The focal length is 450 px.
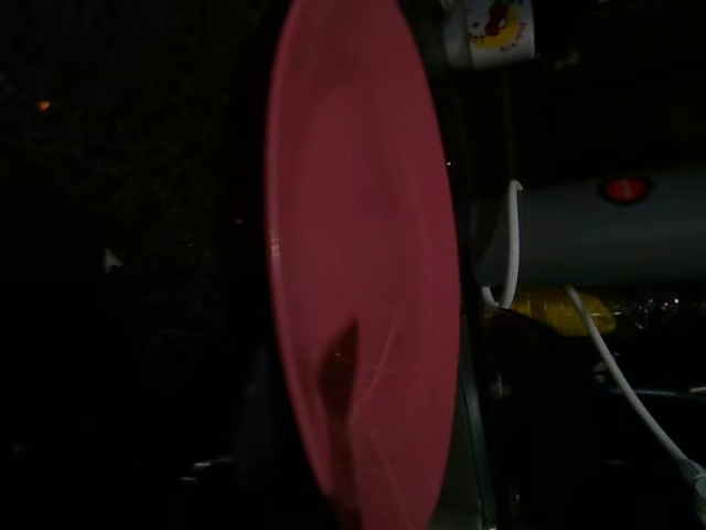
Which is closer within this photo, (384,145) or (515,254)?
(384,145)

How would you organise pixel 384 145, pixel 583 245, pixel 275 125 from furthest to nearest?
pixel 583 245, pixel 384 145, pixel 275 125

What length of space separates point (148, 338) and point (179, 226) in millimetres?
23

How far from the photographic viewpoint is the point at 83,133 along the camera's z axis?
7.9 centimetres

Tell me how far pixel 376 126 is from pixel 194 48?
12.0 cm

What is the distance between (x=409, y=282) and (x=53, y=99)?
196 millimetres

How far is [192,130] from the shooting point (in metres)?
0.10

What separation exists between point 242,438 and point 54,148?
6.0 centimetres

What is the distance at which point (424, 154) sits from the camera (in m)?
0.25

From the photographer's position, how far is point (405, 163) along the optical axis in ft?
0.79

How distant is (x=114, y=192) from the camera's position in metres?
0.08

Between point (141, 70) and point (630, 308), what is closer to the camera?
point (141, 70)

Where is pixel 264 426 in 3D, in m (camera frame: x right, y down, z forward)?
(-0.016, 0.031, 0.080)

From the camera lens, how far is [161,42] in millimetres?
90

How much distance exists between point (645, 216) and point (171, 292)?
45.9 centimetres

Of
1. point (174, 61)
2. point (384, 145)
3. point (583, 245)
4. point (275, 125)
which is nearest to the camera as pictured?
point (275, 125)

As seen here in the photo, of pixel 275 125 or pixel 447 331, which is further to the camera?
pixel 447 331

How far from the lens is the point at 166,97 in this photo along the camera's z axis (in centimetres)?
9.0

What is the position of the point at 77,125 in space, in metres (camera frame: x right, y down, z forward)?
(-0.049, -0.023, 0.078)

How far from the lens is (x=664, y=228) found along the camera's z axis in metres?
0.41

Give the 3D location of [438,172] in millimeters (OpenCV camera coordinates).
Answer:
(49, -48, 257)

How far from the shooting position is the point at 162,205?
0.09m
